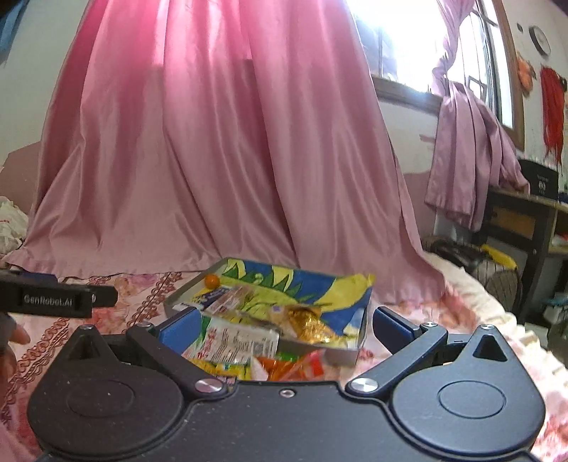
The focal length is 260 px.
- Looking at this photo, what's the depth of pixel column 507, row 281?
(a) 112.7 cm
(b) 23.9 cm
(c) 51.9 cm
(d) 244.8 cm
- (c) 51.9 cm
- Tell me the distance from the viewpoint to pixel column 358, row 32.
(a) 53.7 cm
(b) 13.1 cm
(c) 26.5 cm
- (a) 53.7 cm
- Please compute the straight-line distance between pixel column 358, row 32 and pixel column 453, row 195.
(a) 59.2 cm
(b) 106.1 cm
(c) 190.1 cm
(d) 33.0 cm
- (a) 59.2 cm
